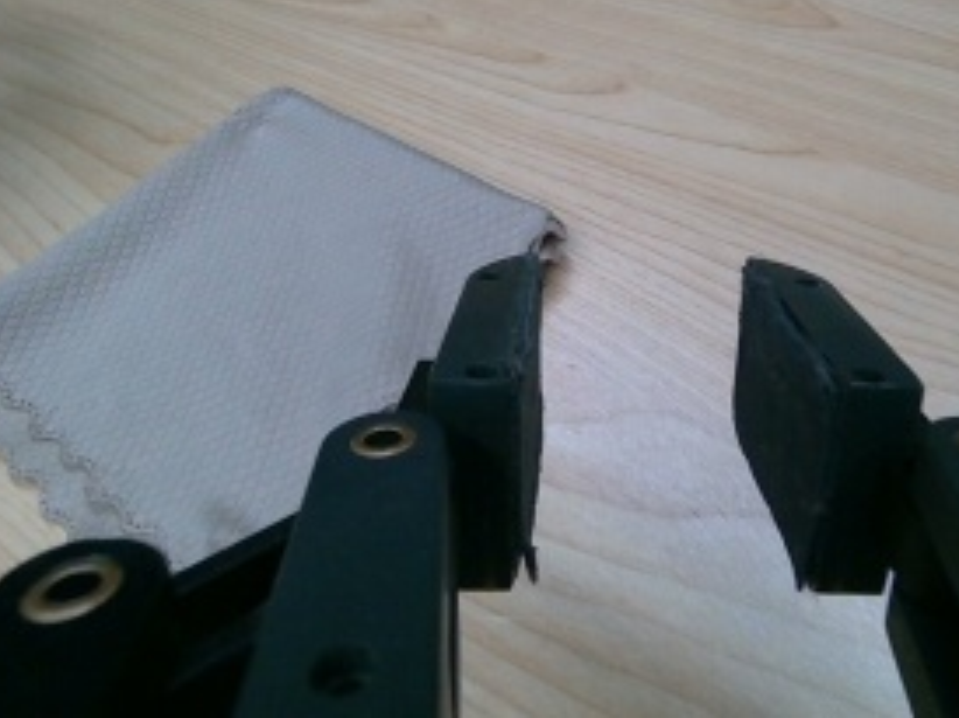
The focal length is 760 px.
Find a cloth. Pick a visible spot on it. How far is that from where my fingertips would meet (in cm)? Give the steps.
Where the fingertips would meet: pixel (639, 356), depth ≈ 11.2 cm
Cloth: pixel (229, 316), depth ≈ 20.4 cm
Ahead = object depth − fingertip depth = 20.4 − 11.2 = 9.2 cm
Right of the fingertips ≈ -10.3 cm
Down from the fingertips ≈ -0.4 cm
Total distance = √(ahead² + right² + down²) = √(9.2² + (-10.3)² + (-0.4)²) = 13.8 cm
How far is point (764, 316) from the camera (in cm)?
8.6
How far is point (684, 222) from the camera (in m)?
0.21
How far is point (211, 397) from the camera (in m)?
0.19
